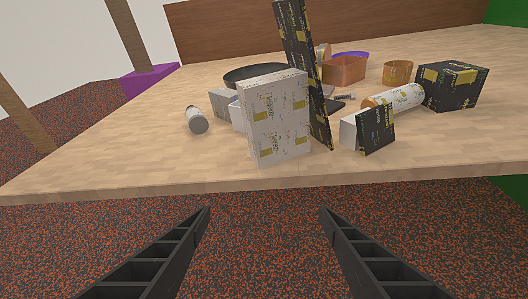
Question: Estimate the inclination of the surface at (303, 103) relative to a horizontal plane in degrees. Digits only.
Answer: 90

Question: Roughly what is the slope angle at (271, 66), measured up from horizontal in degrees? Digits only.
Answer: 78

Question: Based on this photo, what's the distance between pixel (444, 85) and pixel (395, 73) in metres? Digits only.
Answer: 0.176

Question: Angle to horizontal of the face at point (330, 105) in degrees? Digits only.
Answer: 0

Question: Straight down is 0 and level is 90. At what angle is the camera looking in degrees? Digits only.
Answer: 57

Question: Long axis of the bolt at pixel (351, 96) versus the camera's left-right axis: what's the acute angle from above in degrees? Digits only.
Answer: 4

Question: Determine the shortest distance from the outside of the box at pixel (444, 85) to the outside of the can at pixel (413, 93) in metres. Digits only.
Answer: 0.011

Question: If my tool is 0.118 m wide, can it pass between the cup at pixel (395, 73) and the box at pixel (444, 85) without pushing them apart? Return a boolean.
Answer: false

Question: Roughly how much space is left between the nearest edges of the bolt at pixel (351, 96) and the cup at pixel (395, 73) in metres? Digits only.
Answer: 0.120

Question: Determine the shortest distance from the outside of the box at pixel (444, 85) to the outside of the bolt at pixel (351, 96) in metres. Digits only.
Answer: 0.125

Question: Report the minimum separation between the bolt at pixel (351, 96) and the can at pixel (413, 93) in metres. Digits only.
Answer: 0.078

